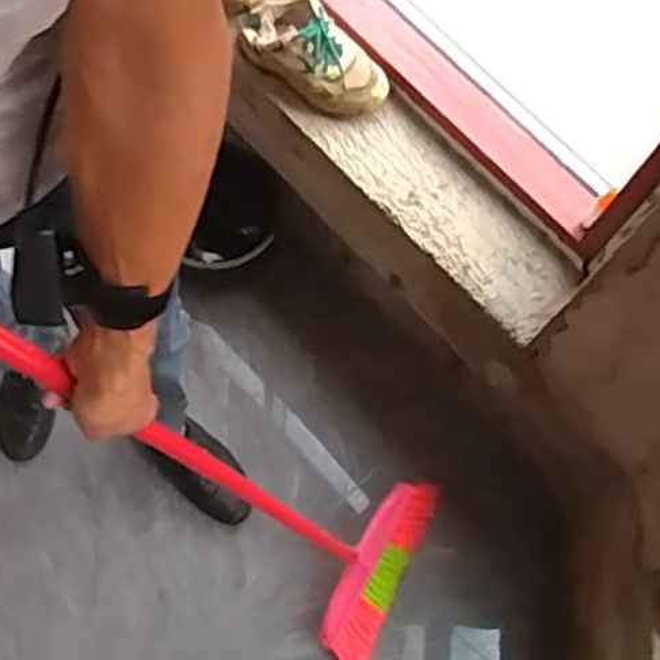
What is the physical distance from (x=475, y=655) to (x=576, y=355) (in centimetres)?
56.7

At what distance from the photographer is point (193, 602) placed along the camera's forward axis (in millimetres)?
1282

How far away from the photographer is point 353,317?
1.447m

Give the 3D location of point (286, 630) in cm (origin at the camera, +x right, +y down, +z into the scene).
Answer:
(-7.4, 50.9, 125.5)

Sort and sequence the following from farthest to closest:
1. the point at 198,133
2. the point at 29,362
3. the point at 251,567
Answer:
the point at 251,567, the point at 29,362, the point at 198,133

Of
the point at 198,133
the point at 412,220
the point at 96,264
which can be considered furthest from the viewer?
the point at 412,220

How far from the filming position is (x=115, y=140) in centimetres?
40.1

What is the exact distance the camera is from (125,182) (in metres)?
0.415

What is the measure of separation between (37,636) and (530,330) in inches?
37.25

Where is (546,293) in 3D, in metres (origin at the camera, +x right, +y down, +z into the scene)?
(0.315, -0.050, 1.142)

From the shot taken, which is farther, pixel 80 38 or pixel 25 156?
pixel 25 156

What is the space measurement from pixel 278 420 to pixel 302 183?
0.418 metres

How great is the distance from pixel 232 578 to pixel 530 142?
2.759 feet

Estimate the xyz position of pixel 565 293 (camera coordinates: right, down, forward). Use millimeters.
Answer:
(345, -50, 1150)

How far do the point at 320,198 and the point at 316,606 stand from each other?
67.9 centimetres

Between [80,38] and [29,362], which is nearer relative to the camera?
[80,38]

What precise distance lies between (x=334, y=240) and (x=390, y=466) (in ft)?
1.421

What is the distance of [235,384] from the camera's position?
1.411 meters

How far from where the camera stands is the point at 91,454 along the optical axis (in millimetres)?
1333

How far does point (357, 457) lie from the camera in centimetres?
138.1

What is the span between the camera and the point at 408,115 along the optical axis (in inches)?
48.05

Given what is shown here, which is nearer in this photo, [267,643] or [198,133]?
[198,133]

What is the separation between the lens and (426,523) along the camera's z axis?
1330mm
